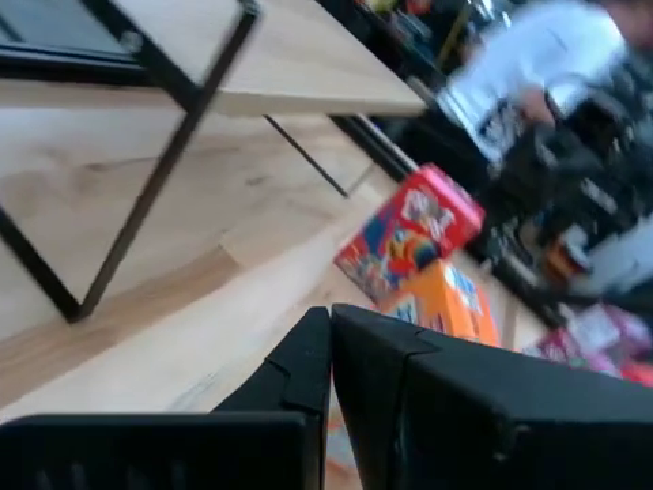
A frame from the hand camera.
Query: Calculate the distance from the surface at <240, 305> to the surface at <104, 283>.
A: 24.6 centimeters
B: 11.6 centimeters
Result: B
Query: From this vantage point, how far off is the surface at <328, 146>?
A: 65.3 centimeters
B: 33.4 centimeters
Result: A
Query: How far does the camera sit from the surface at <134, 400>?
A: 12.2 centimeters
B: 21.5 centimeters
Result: B
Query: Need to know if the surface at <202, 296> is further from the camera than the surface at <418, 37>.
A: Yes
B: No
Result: B
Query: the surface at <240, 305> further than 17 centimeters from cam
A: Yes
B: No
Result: A
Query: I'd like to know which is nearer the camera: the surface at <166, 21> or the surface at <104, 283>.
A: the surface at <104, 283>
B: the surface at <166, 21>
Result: B
